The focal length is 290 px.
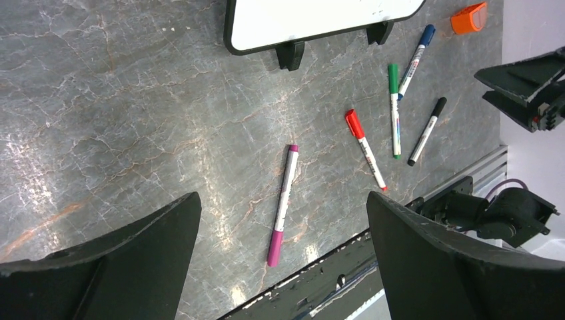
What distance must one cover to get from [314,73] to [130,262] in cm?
30.1

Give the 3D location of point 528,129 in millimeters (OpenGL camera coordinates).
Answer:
(342, 45, -405)

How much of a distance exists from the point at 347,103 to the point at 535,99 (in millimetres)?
242

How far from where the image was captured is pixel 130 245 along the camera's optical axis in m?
0.082

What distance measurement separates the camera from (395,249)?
0.111 meters

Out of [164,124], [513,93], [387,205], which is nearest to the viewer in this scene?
[387,205]

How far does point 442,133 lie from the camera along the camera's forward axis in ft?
1.729

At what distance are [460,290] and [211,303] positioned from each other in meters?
0.292

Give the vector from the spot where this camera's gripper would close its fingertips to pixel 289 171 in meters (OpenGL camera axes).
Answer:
(0.004, 0.007, -0.179)

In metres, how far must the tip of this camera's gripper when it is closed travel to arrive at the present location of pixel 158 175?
0.156

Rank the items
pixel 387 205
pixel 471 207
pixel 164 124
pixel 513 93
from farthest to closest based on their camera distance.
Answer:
pixel 471 207, pixel 513 93, pixel 164 124, pixel 387 205

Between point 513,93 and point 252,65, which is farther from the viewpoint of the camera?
point 513,93

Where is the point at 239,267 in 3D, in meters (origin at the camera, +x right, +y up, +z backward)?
(-0.053, -0.117, -0.316)

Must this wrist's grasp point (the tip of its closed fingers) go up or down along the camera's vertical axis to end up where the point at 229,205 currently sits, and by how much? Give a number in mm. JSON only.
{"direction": "down", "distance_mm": 28}

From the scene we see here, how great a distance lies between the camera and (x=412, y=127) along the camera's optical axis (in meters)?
0.471

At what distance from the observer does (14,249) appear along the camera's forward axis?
8.12 inches

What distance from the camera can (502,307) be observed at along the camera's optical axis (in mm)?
53

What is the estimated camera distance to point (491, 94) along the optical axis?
44.4 centimetres

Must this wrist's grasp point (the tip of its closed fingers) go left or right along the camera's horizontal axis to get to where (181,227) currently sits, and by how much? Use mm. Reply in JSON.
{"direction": "left", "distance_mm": 41}

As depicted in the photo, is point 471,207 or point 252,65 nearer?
point 252,65

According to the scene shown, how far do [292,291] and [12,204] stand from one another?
29.0 cm

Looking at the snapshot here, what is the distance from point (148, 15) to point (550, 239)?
0.887 m

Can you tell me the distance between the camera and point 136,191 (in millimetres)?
248

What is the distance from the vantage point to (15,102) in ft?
0.646

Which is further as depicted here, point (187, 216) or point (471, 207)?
point (471, 207)

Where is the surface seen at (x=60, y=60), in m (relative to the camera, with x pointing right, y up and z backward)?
(-0.165, 0.073, -0.207)
